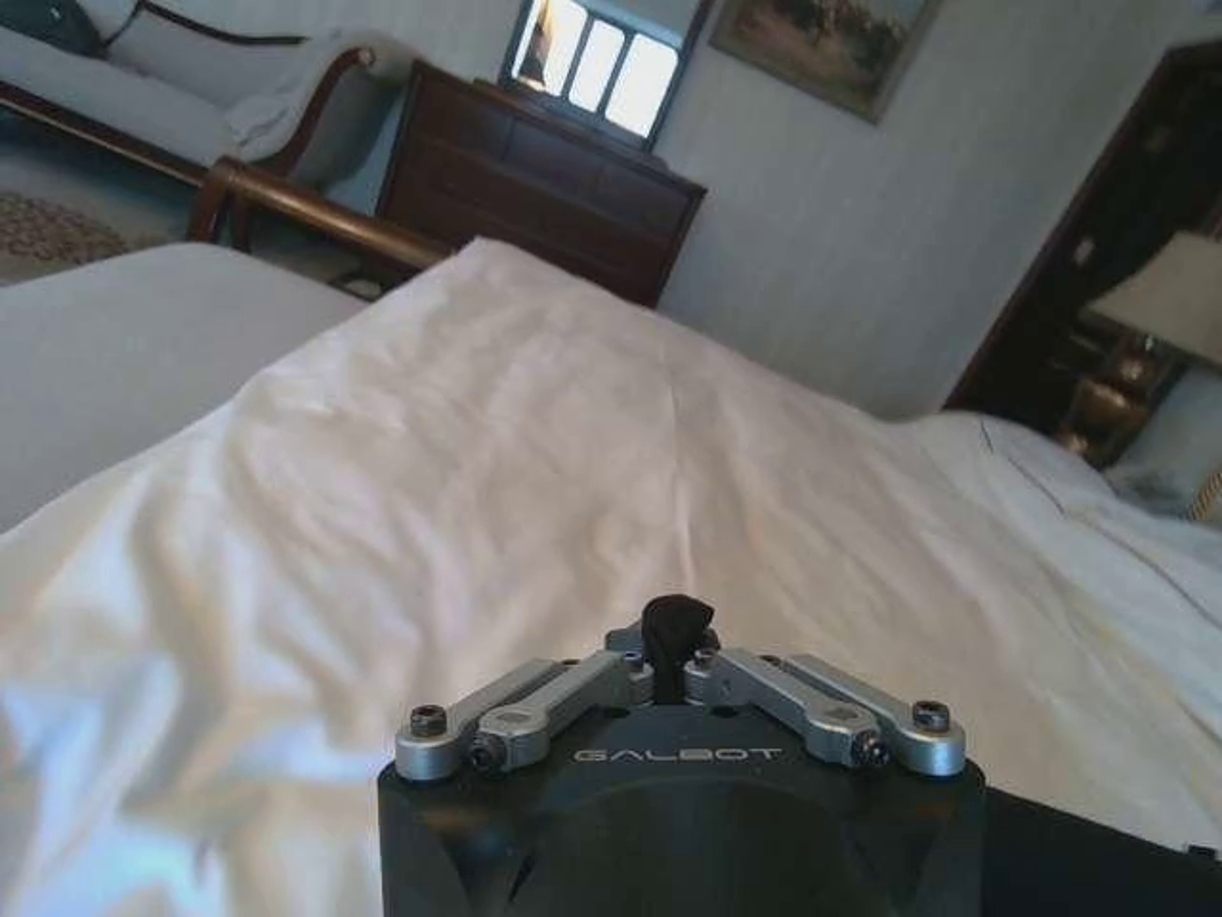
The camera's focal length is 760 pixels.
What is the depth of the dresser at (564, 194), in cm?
283.0
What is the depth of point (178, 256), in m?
1.292
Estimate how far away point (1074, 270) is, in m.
3.272
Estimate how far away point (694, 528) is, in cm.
70.3
